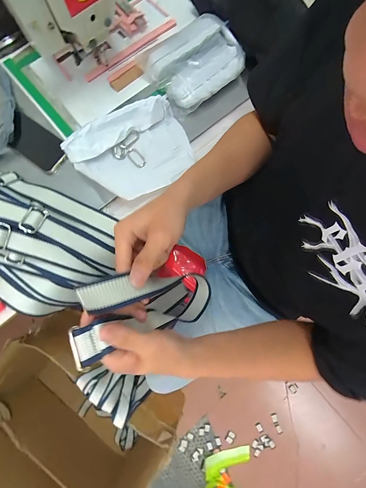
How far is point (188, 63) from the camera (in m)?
0.47
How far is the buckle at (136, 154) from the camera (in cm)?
48.1
